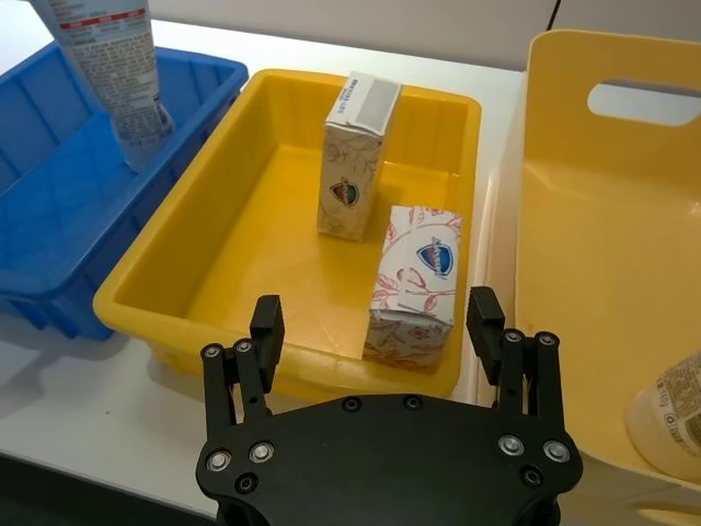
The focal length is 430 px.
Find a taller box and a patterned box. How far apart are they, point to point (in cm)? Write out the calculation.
Taller box: at (357, 152), depth ≈ 24.6 cm
Patterned box: at (416, 284), depth ≈ 16.9 cm
Offset across the image ≈ 7.4 cm
Depth offset = 24.6 - 16.9 = 7.7 cm
Straight-line distance = √(offset across the image² + depth offset²) = √(7.4² + 7.7²) = 10.7 cm
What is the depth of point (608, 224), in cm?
33.1
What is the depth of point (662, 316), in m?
0.284
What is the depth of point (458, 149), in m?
0.336
